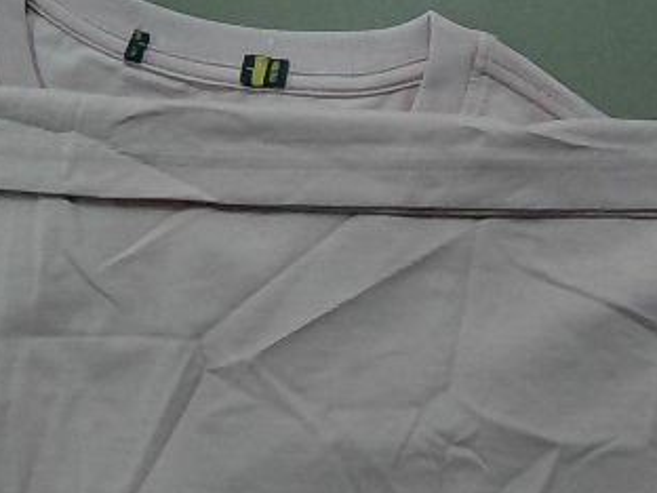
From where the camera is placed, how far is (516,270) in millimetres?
331

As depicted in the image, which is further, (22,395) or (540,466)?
(22,395)

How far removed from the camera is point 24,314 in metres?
0.356

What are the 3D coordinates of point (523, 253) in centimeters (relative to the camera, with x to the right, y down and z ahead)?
(6.6, 0.2, 33.2)

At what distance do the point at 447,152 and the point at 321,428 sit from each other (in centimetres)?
10.3

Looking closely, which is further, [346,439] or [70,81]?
[70,81]

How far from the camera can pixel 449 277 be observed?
33.4 centimetres

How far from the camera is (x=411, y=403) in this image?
330 millimetres

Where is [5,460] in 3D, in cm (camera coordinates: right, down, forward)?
(-11.6, 7.7, 35.1)

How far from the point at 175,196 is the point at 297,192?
0.044 m

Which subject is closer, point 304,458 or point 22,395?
point 304,458

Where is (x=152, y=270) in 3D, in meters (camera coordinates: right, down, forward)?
(-0.063, 0.009, 0.349)

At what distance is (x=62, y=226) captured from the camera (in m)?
0.356

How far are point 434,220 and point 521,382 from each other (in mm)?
61

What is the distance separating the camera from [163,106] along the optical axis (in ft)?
1.147

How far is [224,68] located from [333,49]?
4.1cm

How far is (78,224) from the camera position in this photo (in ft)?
1.166

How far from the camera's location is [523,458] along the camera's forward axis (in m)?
0.324

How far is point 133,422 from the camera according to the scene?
339 mm

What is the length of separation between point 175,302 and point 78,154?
6.6cm

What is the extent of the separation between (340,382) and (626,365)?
0.308 feet
